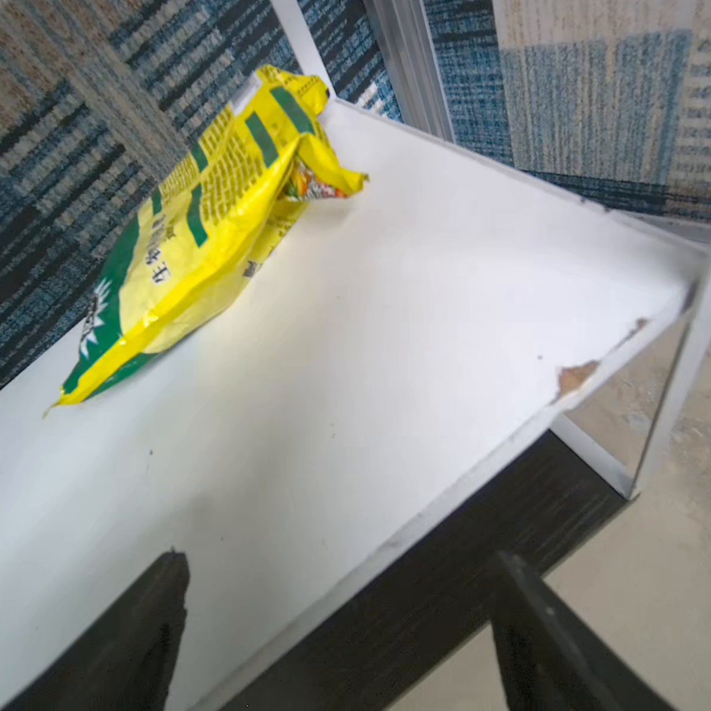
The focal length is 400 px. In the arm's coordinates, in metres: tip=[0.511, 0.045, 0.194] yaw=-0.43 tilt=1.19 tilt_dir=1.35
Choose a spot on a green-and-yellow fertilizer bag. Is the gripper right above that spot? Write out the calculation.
Green-and-yellow fertilizer bag: at (204, 233)
Going straight down, the gripper lands at: (349, 584)
Gap right in the image: about -0.046 m
Gap up in the image: about 0.115 m
Image right, in the arm's axes = (cos(yaw), sin(yaw)) = (cos(-0.43), sin(-0.43)) = (0.909, -0.417)
Image up, in the arm's axes = (-sin(yaw), cos(yaw)) = (0.417, 0.909)
Move = gap right * image right + gap up * image up = -0.046 * (0.909, -0.417) + 0.115 * (0.417, 0.909) = (0.006, 0.124) m
Goal = tip + move = (0.511, 0.045) + (0.006, 0.124) = (0.517, 0.169) m
Length of the move = sqrt(0.006^2 + 0.124^2) = 0.124 m
Lined up (within 0.02 m)? 0.124 >= 0.02, so no
